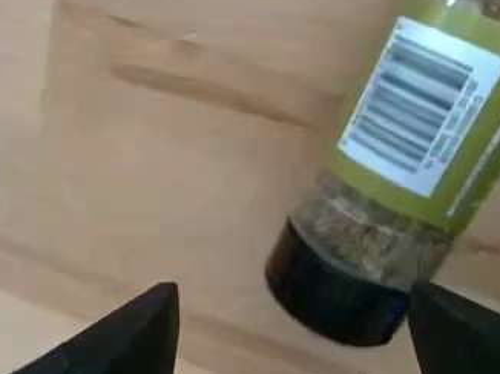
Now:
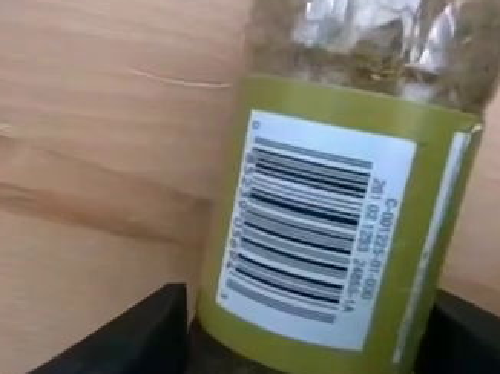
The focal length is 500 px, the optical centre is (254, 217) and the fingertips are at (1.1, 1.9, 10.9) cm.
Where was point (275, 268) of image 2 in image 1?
[385, 129]
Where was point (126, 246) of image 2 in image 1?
[274, 127]
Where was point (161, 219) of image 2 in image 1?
[301, 109]
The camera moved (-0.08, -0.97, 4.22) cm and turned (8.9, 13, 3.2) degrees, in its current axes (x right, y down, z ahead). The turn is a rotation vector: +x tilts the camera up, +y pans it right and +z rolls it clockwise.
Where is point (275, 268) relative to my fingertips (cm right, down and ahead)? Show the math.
Match in image 1: (385, 129)
Lens distortion: small
Corrected for the turn = (385, 129) rotated by (-8.9, -13, -3.2) degrees = (265, 206)
Parallax in y = 206 - 268 = -62 px
Pixels from centre = 206 - 217 = -11 px
Depth = (focal length · move down - pixels from centre · move ahead) / parallax = (500 · (-0.97) - (-11) · 4.22) / (-62) = (-485 - (-46.42)) / (-62) = -438.58 / (-62) = 7.1 cm
Right of the camera = (x - centre x) · depth / focal length = (275 - 254) · 7.1 / 500 = 0.3 cm
Down from the camera = (y - centre y) · depth / focal length = (268 - 217) · 7.1 / 500 = 0.7 cm
From the fingertips = (right, down, depth) - fingertips = (0.3, 0.7, 7.1) - (1.1, 1.9, 10.9) = (-0.8, -1.2, -3.8) cm
Would closing now pinch that exact spot? no
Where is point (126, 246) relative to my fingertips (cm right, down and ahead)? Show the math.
Match in image 1: (274, 127)
Lens distortion: small
Corrected for the turn = (274, 127) rotated by (-8.9, -13, -3.2) degrees = (157, 207)
Parallax in y = 207 - 246 = -39 px
Pixels from centre = 207 - 217 = -10 px
Depth = (focal length · move down - pixels from centre · move ahead) / parallax = (500 · (-0.97) - (-10) · 4.22) / (-39) = (-485 - (-42.2)) / (-39) = -442.8 / (-39) = 11.4 cm
Right of the camera = (x - centre x) · depth / focal length = (126 - 254) · 11.4 / 500 = -2.9 cm
Down from the camera = (y - centre y) · depth / focal length = (246 - 217) · 11.4 / 500 = 0.7 cm
From the fingertips = (right, down, depth) - fingertips = (-2.9, 0.7, 11.4) - (1.1, 1.9, 10.9) = (-4.0, -1.2, 0.5) cm
Would closing now pinch that exact spot? maybe
